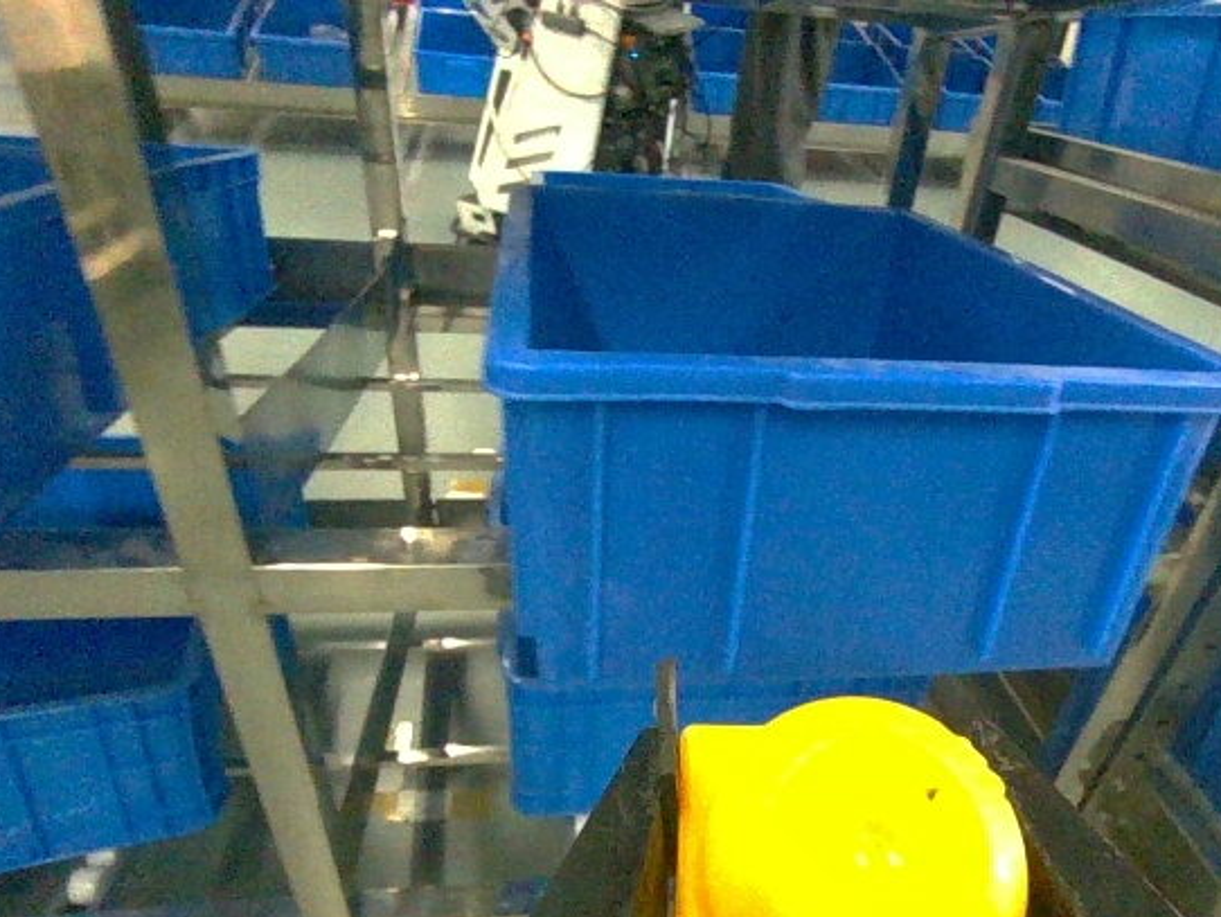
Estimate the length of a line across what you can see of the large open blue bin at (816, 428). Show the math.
True span ≈ 33.0 cm
Edges: (506, 434), (1213, 422)
Span in the image = √((1213 - 506)² + (434 - 422)²) = 707 px
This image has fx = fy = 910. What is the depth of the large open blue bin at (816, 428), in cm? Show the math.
Depth = focal length · true span / span in the image = 910 · 33.0 / 707 = 42.5 cm
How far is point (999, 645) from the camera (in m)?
0.480
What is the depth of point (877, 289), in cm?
85.2
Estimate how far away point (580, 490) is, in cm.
38.8
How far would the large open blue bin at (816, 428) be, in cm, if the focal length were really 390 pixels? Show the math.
Depth = focal length · true span / span in the image = 390 · 33.0 / 707 = 18.2 cm
